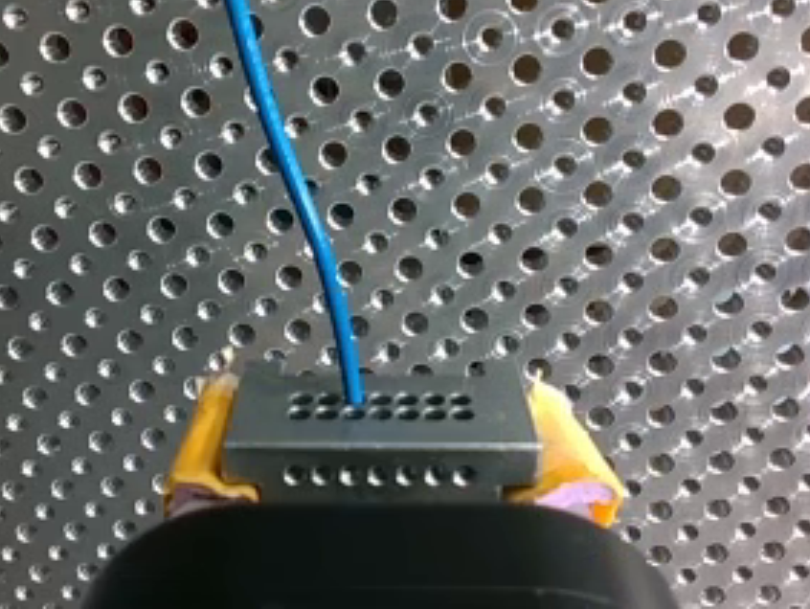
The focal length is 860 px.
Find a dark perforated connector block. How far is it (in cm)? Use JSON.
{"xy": [438, 443], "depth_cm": 11.0}
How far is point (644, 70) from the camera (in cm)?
25.1
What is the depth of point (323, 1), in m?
0.251
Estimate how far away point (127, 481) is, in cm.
32.7
